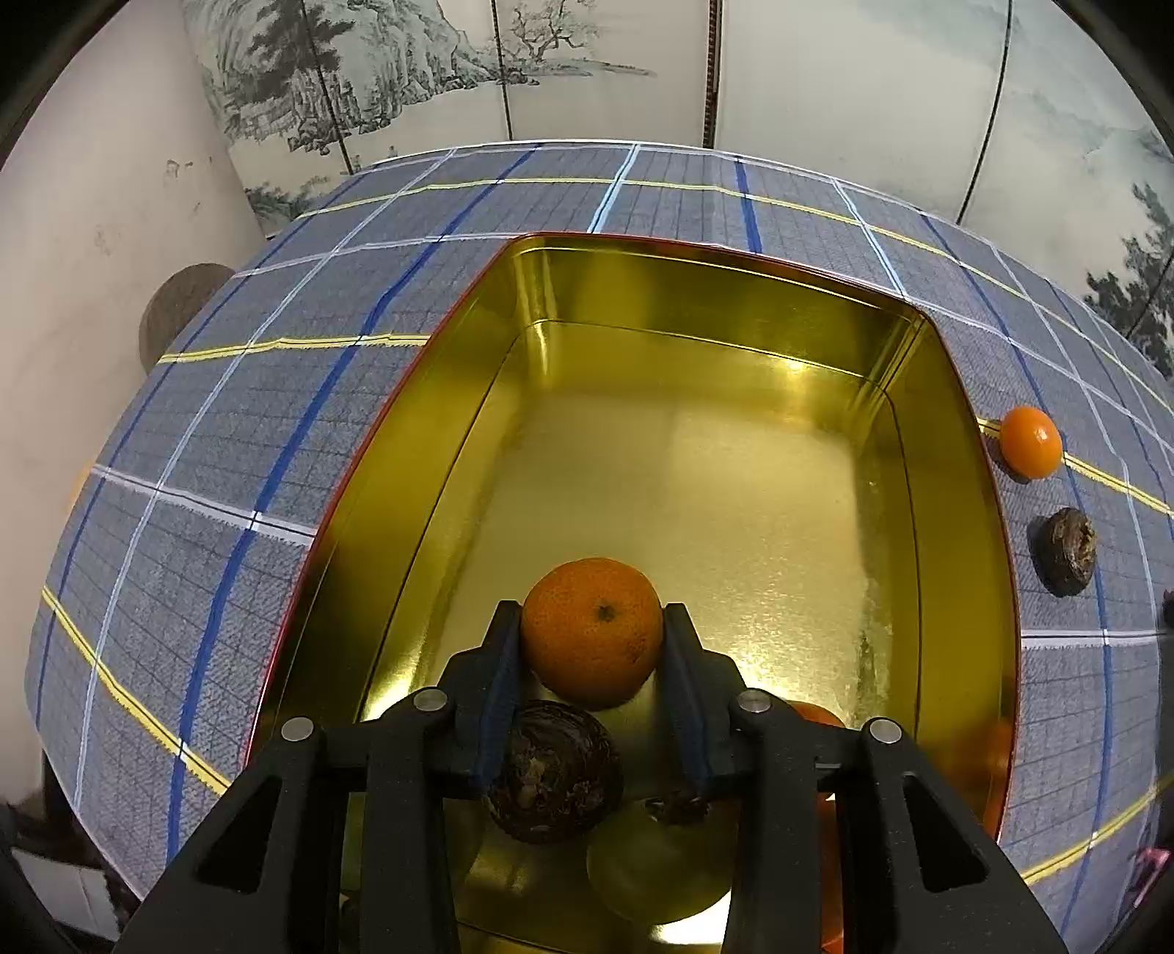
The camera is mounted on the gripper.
is the orange at pixel (x=593, y=627) more than 71 mm across
Answer:
nope
In camera terms, the target is the orange at pixel (x=593, y=627): what left/right, up/down and forward/back move should the green fruit at pixel (x=658, y=859) make to get there?
Answer:
14 mm left; 46 mm up; 30 mm forward
Hey, how would you shift the dark round fruit at pixel (x=560, y=780) so it ends up where the green fruit at pixel (x=658, y=859) is? Use the camera's left/right, up/down and forward/back.
Answer:
21 mm right; 13 mm down; 15 mm back
